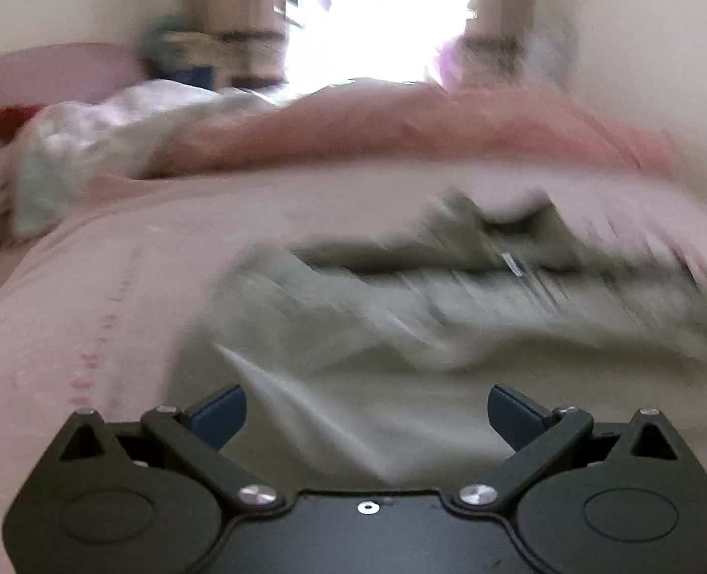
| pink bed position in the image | <110, 280> |
